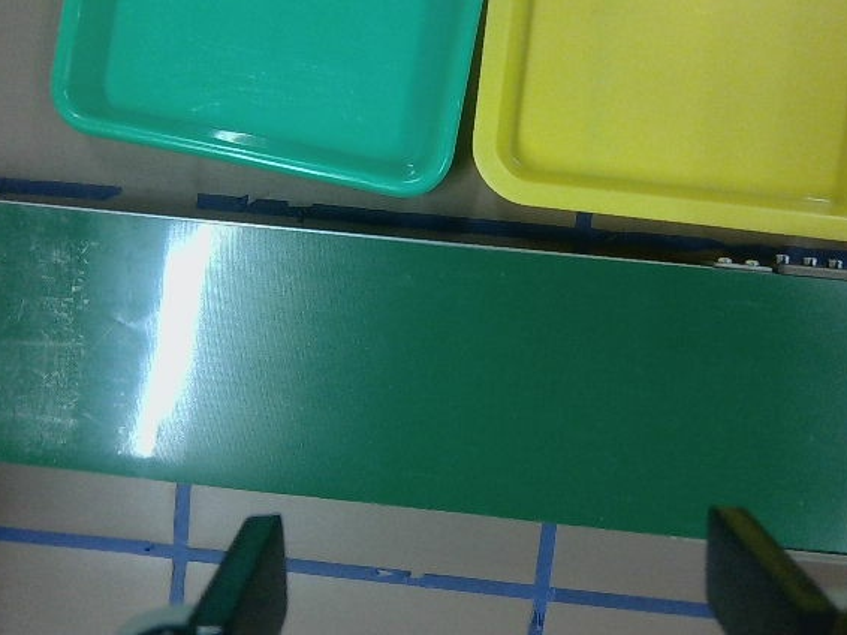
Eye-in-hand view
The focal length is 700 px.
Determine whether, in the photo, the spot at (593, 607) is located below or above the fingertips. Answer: In the photo, the spot at (593, 607) is below the fingertips.
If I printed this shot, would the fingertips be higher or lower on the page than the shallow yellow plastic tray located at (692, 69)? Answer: In the shot, the fingertips appear lower than the shallow yellow plastic tray located at (692, 69).
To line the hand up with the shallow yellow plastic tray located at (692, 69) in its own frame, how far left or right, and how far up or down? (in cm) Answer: The gripper should go 14.1 centimeters right and 15.3 centimeters up.
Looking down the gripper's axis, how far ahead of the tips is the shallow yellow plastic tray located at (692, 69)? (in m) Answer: Still 0.285 meters.
